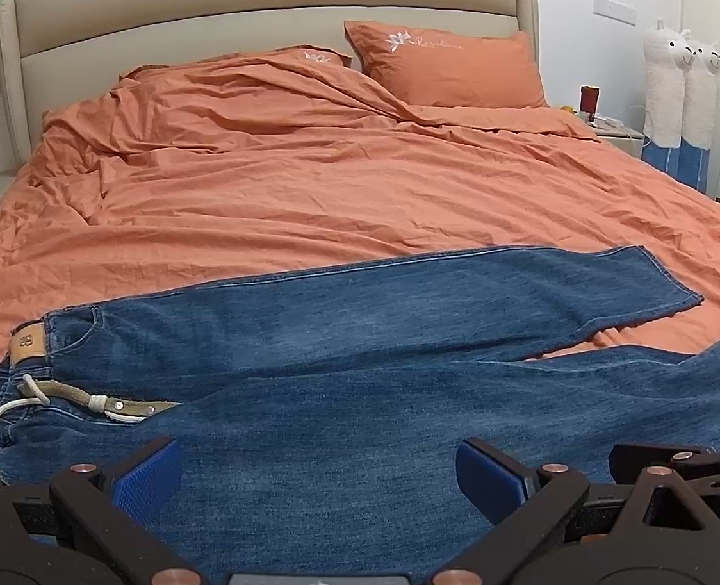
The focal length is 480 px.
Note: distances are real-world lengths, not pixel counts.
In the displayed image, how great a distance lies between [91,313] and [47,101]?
117.4 cm

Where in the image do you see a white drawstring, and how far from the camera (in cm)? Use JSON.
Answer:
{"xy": [24, 401], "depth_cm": 36.4}

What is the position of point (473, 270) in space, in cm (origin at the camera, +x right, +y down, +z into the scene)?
(15.6, -3.2, 63.9)

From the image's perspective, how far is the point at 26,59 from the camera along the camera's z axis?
1149mm

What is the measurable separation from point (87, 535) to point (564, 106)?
230.7cm

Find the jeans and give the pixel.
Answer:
(368,362)

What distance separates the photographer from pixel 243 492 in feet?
1.06

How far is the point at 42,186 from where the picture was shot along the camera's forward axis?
98.6cm

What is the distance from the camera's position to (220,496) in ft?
1.04

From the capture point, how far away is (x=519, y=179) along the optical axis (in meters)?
0.94

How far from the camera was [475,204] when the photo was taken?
0.80 meters

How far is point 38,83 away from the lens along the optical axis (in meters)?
1.19

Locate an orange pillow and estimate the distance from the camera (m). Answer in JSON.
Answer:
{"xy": [444, 68], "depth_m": 1.379}

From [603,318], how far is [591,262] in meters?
0.16

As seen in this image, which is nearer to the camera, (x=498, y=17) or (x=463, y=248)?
(x=463, y=248)

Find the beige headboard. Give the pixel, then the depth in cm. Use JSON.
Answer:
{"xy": [251, 9], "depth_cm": 134.8}

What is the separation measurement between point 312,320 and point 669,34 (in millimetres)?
2086

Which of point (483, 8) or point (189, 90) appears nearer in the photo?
point (189, 90)

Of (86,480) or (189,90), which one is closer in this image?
(86,480)

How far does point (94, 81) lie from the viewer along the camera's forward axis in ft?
4.06

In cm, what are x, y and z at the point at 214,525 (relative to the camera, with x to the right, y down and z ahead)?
(-10.3, 16.7, 30.0)
